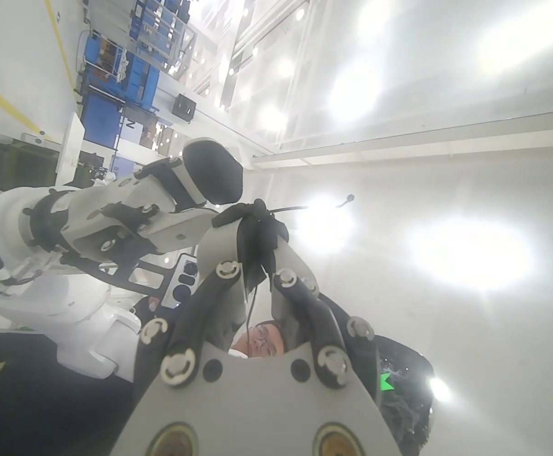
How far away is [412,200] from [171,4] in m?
5.73

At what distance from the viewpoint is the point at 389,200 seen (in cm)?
391.6

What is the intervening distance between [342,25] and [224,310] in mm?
6090

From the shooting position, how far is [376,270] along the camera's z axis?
154.91 inches

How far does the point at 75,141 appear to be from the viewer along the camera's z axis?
1585 millimetres

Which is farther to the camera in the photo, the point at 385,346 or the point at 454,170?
the point at 454,170

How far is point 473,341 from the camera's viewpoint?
298.1 cm

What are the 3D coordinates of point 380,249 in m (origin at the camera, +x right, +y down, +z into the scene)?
(1.884, 0.388, 3.935)

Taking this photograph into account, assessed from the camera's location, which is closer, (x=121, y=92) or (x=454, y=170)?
(x=454, y=170)

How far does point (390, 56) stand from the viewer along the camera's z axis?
373.7cm

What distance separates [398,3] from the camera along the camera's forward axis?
365.5 cm

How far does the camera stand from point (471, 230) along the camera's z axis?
3.18 meters

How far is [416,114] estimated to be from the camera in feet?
11.47

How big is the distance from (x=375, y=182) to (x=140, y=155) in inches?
223.67

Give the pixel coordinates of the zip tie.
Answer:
(295, 208)

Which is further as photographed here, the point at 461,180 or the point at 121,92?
the point at 121,92

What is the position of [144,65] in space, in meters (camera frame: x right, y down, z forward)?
(-2.710, -3.326, 3.903)

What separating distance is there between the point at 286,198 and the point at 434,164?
9.865ft
